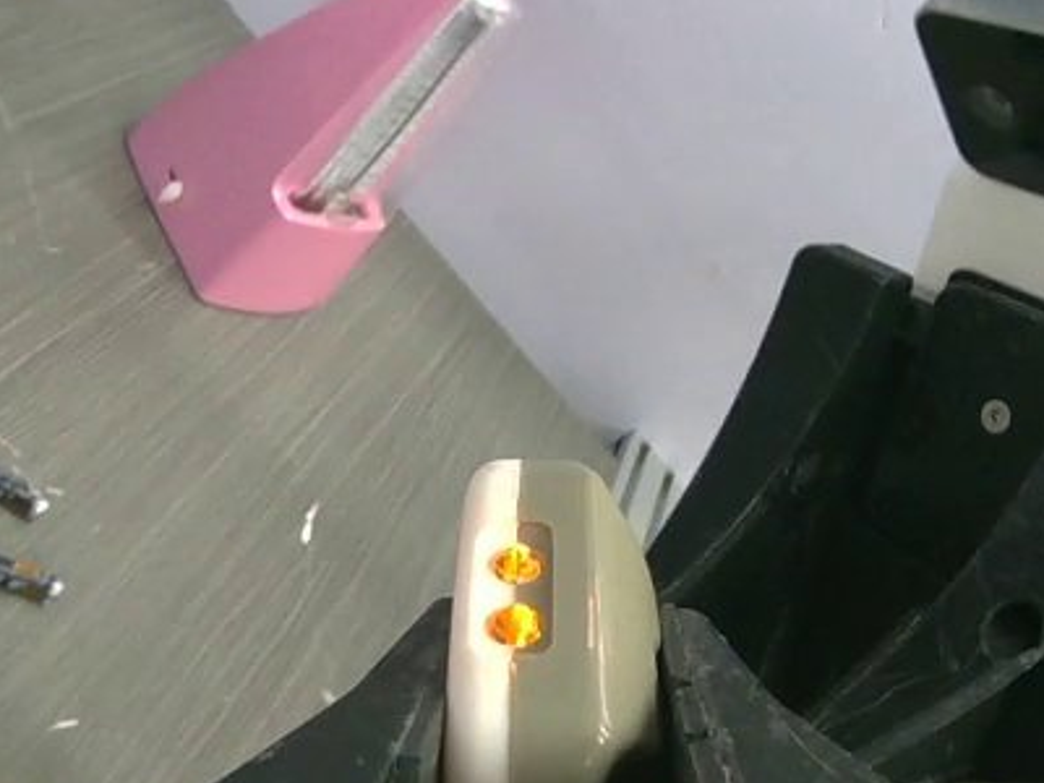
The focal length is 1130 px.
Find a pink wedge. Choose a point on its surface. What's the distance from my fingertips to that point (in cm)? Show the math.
Where the fingertips would meet: at (555, 619), depth ≈ 14.9 cm
Pink wedge: at (309, 129), depth ≈ 52.2 cm
Ahead = object depth − fingertip depth = 52.2 − 14.9 = 37.3 cm
Right of the fingertips ≈ -12.2 cm
Down from the fingertips ≈ -18.1 cm
Distance = √(ahead² + right² + down²) = √(37.3² + (-12.2)² + (-18.1)²) = 43.2 cm
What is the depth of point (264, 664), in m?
0.479
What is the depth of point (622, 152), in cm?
73.3
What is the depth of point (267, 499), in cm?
52.8
